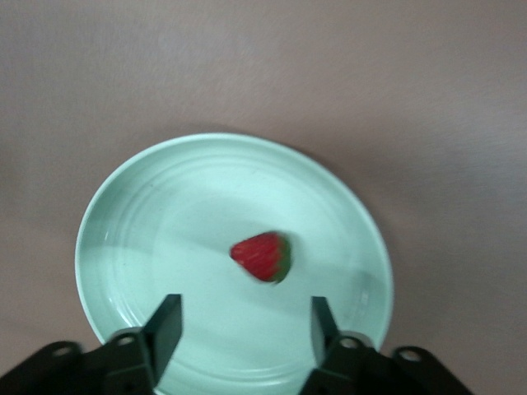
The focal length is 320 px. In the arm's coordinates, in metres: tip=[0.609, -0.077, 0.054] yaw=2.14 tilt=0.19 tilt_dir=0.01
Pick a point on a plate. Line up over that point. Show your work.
Plate: at (165, 218)
Going straight down, the gripper lands at: (256, 283)
Gap right in the picture ≈ -0.061 m
Gap up in the picture ≈ 0.039 m
Picture right, in the arm's axes = (cos(yaw), sin(yaw)) = (cos(2.14), sin(2.14)) = (-0.539, 0.842)
Picture up, in the arm's axes = (-sin(yaw), cos(yaw)) = (-0.842, -0.539)
Move = gap right × picture right + gap up × picture up = -0.061 × (-0.539, 0.842) + 0.039 × (-0.842, -0.539) = (0.000, -0.072) m
New position = tip + move = (0.609, -0.077) + (0.000, -0.072) = (0.609, -0.149) m
Distance to move = √(0.000² + (-0.072)²) = 0.072 m
Already lined up (within 0.02 m)? 0.072 ≥ 0.02, so no
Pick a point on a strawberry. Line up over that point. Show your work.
Strawberry: at (264, 254)
Going straight down, the gripper lands at: (256, 283)
Gap right in the picture ≈ 0.006 m
Gap up in the picture ≈ 0.021 m
Picture right, in the arm's axes = (cos(yaw), sin(yaw)) = (cos(2.14), sin(2.14)) = (-0.539, 0.842)
Picture up, in the arm's axes = (-sin(yaw), cos(yaw)) = (-0.842, -0.539)
Move = gap right × picture right + gap up × picture up = 0.006 × (-0.539, 0.842) + 0.021 × (-0.842, -0.539) = (-0.021, -0.006) m
New position = tip + move = (0.609, -0.077) + (-0.021, -0.006) = (0.588, -0.083) m
Distance to move = √((-0.021)² + (-0.006)²) = 0.022 m
Already lined up (within 0.02 m)? 0.022 ≥ 0.02, so no
